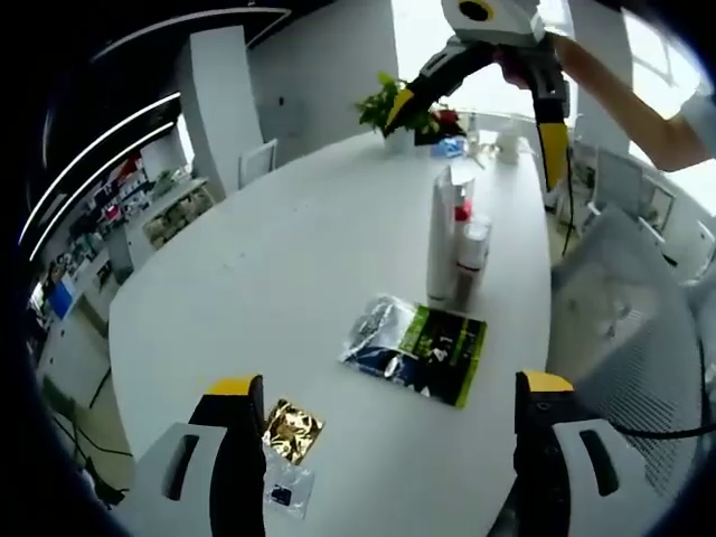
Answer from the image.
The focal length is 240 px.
The upright bottles at (448, 235) and the spot at (237, 228): which is further from the camera?

the spot at (237, 228)

Which of these is closer to the viewer: the counter at (246, 257) or the flat green-and-black sachet pack at (416, 354)?

the flat green-and-black sachet pack

How far into the scene is the white round table at (280, 269), counting from the camera in centimeters?

42.2 centimeters

Of the spot at (465, 99) and the spot at (529, 154), which is a longer way from the camera?

the spot at (465, 99)

Which one's further back, the spot at (258, 129) or the spot at (377, 169)?

the spot at (258, 129)

I'd like to know the distance between the counter at (246, 257) and the upright bottles at (448, 235). I need it in centimeters.

44.1 centimeters

Check whether the distance from the camera to the spot at (383, 291) exceeds 20 centimeters.

yes

What's the straight distance from the white round table at (280, 269) over to the flat green-and-black sachet pack at (416, 354) in centimeters?

29.9 centimeters

